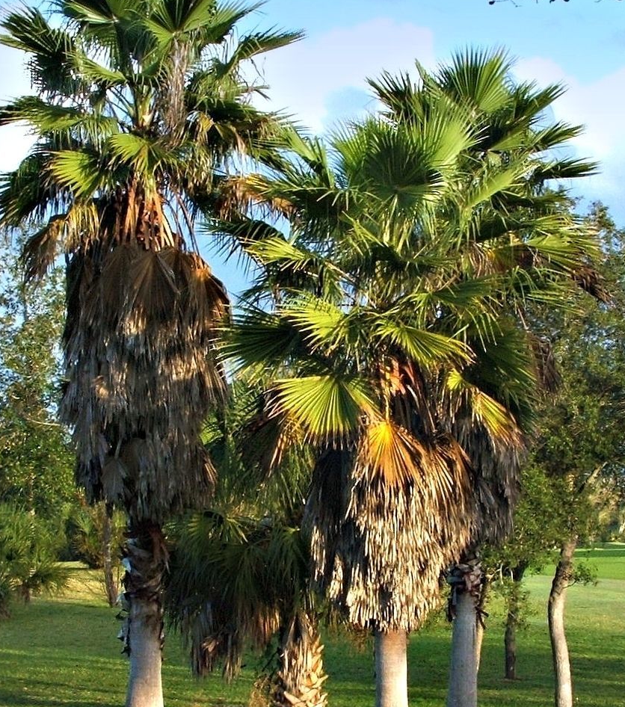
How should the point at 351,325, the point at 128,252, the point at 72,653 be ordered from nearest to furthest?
the point at 351,325, the point at 128,252, the point at 72,653

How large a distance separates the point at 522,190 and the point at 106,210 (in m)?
5.54

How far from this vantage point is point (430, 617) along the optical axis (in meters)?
21.4

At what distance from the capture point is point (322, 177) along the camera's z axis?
42.2 feet

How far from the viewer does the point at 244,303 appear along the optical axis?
1340 cm

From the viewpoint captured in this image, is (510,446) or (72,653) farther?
(72,653)

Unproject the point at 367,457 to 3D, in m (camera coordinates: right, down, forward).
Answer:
(0.60, 1.13, 12.23)

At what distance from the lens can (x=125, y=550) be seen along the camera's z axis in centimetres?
1533

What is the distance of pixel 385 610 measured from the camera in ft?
40.8

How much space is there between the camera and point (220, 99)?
599 inches

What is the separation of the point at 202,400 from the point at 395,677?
14.4ft

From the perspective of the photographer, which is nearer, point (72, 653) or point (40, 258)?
point (40, 258)

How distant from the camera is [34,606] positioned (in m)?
40.3

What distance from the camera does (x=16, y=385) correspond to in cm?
3443

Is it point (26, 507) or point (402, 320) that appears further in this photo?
point (26, 507)

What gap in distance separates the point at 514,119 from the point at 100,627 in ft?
83.8

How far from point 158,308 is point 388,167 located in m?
3.77

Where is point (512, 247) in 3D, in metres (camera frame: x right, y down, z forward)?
(2.48, -1.32, 13.92)

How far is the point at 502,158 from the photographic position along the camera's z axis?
15400 millimetres

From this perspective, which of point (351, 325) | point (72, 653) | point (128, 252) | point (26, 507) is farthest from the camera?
point (26, 507)

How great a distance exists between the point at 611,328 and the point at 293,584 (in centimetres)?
716

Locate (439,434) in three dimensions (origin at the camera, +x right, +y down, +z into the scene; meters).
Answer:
(1.52, 0.97, 13.35)

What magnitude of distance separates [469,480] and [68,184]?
625 centimetres
